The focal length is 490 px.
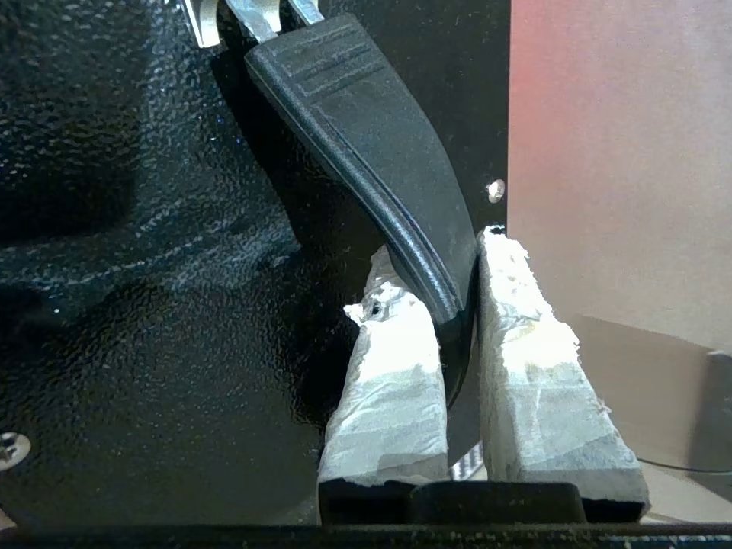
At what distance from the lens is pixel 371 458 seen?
0.242ft

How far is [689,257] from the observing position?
0.345 meters

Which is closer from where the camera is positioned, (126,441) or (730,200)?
(126,441)

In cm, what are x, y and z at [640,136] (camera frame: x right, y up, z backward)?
(19.1, 9.6, -32.6)

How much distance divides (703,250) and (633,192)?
65 mm

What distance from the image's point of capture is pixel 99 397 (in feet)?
0.334

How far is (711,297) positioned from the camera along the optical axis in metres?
0.347

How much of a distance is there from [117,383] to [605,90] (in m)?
0.347

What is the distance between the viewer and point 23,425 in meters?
0.098

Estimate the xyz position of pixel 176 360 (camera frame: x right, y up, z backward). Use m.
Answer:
(-0.041, -0.019, -0.111)

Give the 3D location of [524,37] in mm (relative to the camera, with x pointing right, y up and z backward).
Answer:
(117, 175, -354)

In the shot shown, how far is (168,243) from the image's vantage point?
0.102 m

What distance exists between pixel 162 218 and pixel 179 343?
0.092 ft

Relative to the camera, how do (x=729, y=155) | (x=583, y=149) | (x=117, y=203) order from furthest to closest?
1. (x=583, y=149)
2. (x=729, y=155)
3. (x=117, y=203)

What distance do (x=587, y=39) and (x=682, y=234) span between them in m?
0.155

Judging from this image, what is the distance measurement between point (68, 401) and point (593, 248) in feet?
1.321

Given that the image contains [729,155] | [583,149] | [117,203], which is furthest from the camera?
[583,149]

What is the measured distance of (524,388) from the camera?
81mm

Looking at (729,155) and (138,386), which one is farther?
(729,155)

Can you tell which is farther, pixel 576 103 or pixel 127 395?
pixel 576 103

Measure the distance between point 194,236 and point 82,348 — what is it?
2.9 cm

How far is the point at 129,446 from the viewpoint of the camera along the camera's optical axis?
0.110m

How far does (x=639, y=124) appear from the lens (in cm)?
32.3
